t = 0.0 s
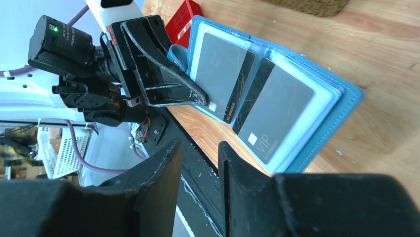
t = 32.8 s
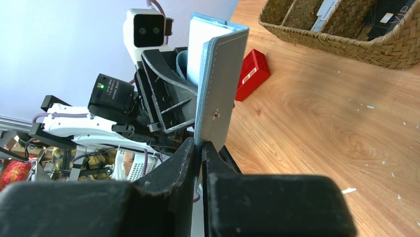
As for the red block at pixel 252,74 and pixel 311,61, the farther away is the red block at pixel 252,74.
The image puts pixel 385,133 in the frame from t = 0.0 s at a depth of 203 mm.
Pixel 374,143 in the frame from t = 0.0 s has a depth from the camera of 208 mm.
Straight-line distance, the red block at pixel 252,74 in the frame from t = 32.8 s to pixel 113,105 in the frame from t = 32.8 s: 262 mm.
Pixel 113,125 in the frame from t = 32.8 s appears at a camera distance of 389 mm.
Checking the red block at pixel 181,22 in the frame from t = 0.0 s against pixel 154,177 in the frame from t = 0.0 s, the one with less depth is pixel 154,177 in the frame from t = 0.0 s.
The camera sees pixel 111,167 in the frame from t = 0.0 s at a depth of 673 mm.
